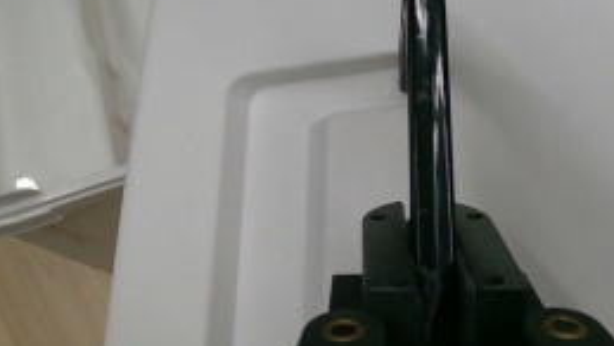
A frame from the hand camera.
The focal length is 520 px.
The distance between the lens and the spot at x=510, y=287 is 70 millimeters.
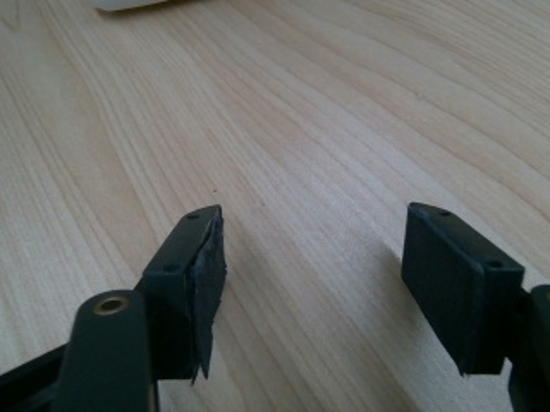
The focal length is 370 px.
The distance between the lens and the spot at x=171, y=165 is 126 millimeters.
